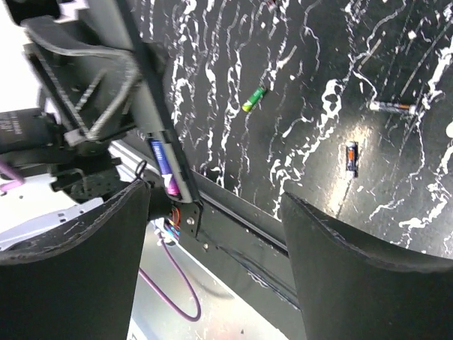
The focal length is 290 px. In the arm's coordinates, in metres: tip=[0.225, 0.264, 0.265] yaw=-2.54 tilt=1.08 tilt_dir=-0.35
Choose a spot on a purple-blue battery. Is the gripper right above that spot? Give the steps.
Purple-blue battery: pixel (166, 174)
Spot straight below the gripper: (384, 168)
Offset right in the picture ~ -0.065 m
Offset up in the picture ~ 0.007 m (measured in the arm's xy plane; from this camera angle, the point appears below the landing spot)
Picture right, in the arm's axes = (cos(yaw), sin(yaw)) = (cos(-2.54), sin(-2.54)) = (-0.824, -0.566)
Picture up, in the arm's axes = (-sin(yaw), cos(yaw)) = (0.566, -0.824)
Move = offset right * picture right + offset up * picture up = -0.065 * (-0.824, -0.566) + 0.007 * (0.566, -0.824) = (0.058, 0.031) m
Target = tip + move = (0.225, 0.264) + (0.058, 0.031) = (0.283, 0.295) m
Distance to move = sqrt(0.058**2 + 0.031**2) = 0.066 m
Lined up (within 0.02 m)? 0.066 >= 0.02, so no
